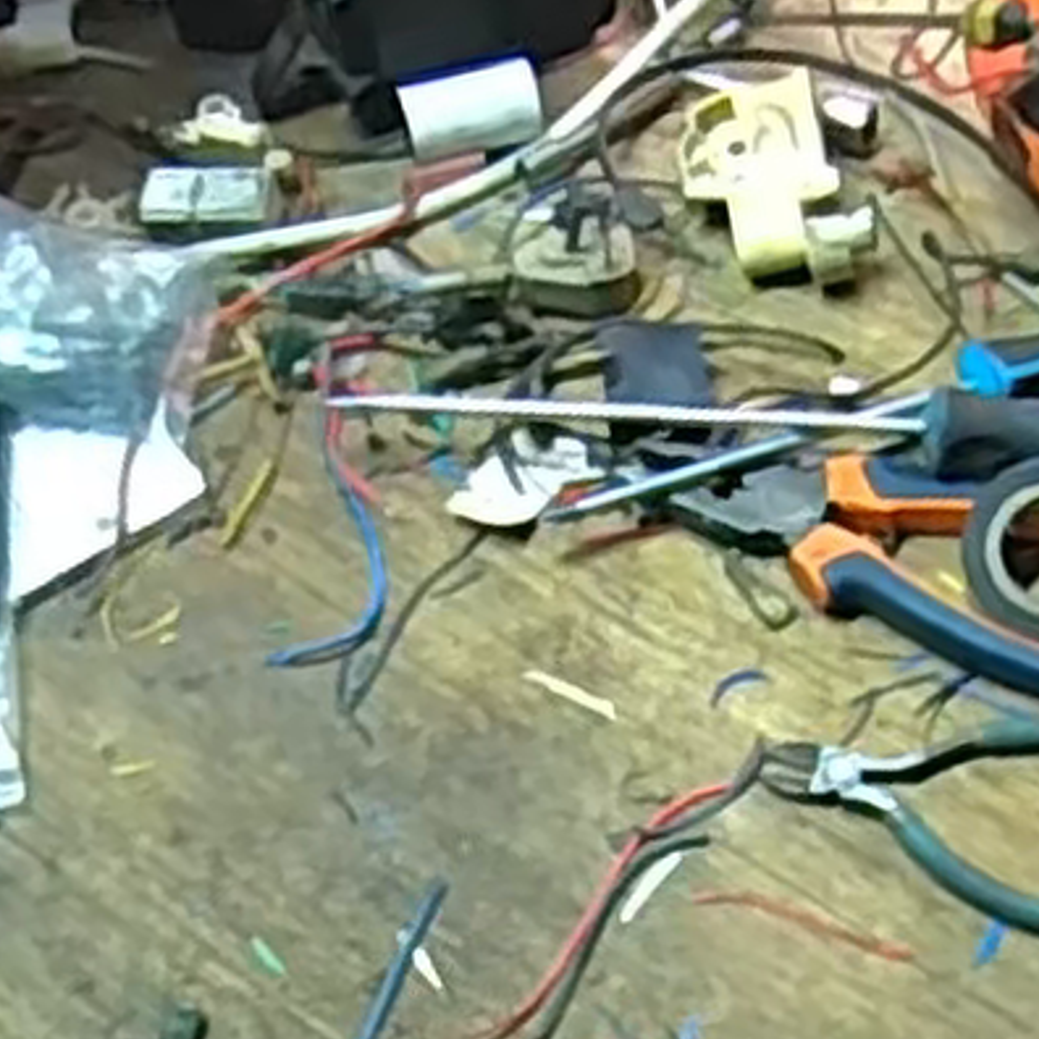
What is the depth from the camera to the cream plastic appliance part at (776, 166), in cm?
67.4
